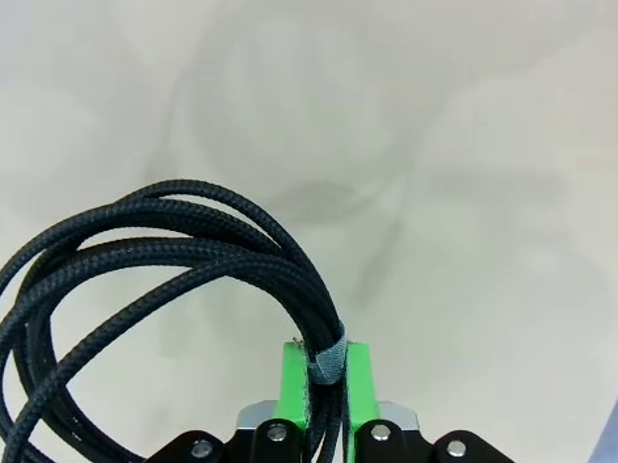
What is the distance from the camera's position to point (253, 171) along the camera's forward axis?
0.247m

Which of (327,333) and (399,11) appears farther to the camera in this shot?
(399,11)

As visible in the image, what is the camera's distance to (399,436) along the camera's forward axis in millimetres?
98

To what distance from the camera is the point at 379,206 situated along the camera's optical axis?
0.848ft

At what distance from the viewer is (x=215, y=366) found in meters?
0.284

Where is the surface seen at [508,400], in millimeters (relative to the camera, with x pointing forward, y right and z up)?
(315, 149, -123)

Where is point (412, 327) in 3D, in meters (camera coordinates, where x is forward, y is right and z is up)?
(0.286, 0.064, -0.059)

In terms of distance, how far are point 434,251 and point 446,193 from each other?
0.035m

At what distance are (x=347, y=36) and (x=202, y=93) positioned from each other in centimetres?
7.8

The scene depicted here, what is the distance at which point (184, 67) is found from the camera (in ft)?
0.740

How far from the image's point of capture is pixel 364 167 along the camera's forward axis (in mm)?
251

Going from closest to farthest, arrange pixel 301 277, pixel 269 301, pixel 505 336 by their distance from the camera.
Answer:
pixel 301 277 → pixel 269 301 → pixel 505 336

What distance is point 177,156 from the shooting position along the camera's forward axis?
0.241 meters

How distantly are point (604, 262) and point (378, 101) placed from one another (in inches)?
7.62

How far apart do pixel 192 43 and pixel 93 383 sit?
8.68 inches

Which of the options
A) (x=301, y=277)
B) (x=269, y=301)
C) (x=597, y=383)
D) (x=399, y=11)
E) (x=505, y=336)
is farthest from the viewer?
(x=597, y=383)

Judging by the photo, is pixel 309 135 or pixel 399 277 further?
pixel 399 277

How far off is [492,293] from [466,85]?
0.129 meters

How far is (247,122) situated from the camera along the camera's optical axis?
238 millimetres

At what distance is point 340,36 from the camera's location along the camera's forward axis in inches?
8.93

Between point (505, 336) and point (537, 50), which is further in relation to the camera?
point (505, 336)

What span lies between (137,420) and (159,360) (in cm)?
5.8

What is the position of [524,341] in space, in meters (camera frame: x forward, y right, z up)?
(0.299, 0.149, -0.074)
